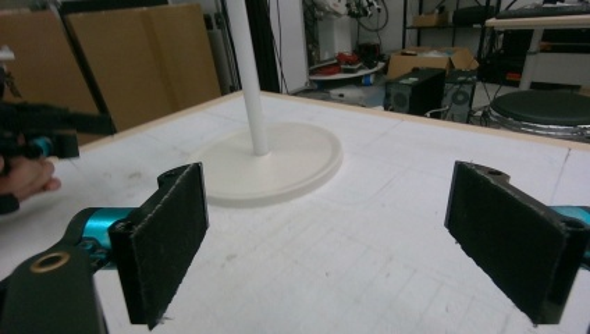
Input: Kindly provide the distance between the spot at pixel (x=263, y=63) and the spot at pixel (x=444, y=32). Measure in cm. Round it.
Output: roughly 212 cm
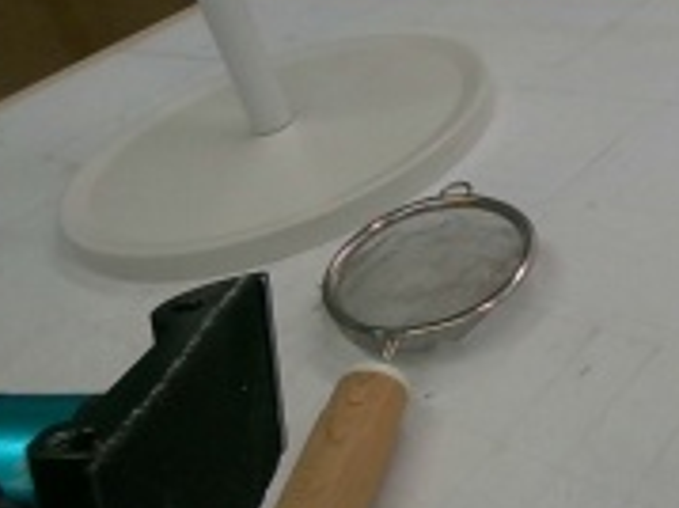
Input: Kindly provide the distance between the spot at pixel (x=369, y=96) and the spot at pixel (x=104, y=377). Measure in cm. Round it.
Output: roughly 18 cm
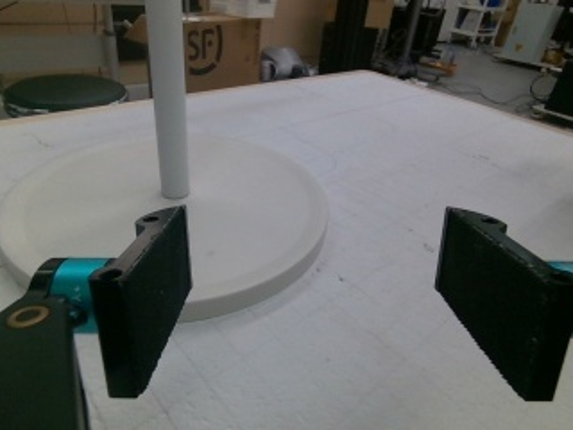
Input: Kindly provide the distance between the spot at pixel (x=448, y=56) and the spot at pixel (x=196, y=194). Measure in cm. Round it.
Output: roughly 416 cm
